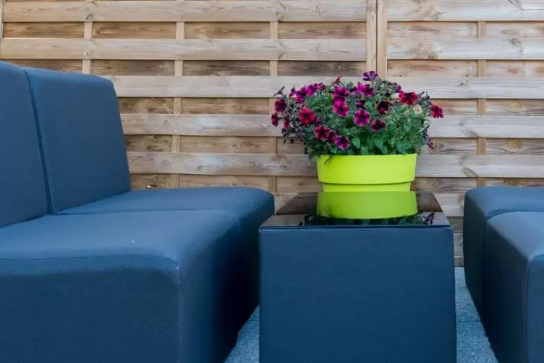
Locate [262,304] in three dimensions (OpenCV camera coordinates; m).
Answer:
(-0.02, 0.31, 1.62)

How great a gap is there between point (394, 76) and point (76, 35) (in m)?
1.57

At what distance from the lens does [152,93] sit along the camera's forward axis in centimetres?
313

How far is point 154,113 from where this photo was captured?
123 inches

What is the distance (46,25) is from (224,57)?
909mm

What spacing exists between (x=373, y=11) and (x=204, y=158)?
1.06 m

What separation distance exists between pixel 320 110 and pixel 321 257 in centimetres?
53

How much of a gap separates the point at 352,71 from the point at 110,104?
1088mm

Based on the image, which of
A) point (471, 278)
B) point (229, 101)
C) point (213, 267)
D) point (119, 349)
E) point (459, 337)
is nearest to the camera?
point (119, 349)

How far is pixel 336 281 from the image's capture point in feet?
5.18

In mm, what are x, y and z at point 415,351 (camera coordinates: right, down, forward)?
(365, 429, 1564)

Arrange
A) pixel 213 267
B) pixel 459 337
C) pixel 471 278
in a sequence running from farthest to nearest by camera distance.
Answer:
pixel 471 278 > pixel 459 337 > pixel 213 267

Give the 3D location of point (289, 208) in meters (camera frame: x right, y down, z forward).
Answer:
(0.06, 0.09, 2.02)

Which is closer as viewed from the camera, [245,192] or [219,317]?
[219,317]

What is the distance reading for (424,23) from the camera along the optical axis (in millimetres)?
2893

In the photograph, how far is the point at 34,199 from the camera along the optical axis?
2050 mm

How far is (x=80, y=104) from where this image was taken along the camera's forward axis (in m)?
2.53

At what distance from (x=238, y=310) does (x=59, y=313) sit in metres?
0.71

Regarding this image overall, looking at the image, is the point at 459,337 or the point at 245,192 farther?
the point at 245,192

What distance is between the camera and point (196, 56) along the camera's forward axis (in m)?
3.09

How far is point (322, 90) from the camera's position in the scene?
6.56ft

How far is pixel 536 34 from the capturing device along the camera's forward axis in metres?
2.79

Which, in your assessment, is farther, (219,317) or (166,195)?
(166,195)
